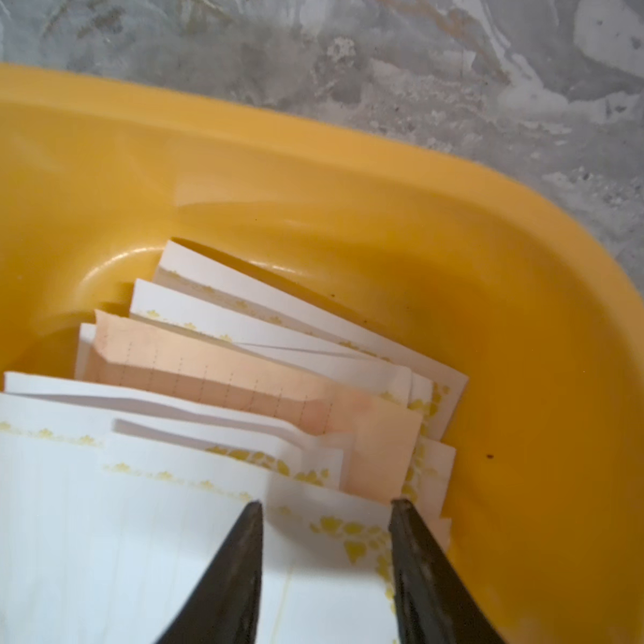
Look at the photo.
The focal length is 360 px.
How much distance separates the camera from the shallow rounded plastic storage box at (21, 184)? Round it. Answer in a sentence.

The camera is 8 cm from the shallow rounded plastic storage box at (21, 184).

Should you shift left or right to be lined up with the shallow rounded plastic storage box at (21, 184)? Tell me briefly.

Looks like left.

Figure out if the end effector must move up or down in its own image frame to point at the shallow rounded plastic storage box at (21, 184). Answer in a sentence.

I'd say up.

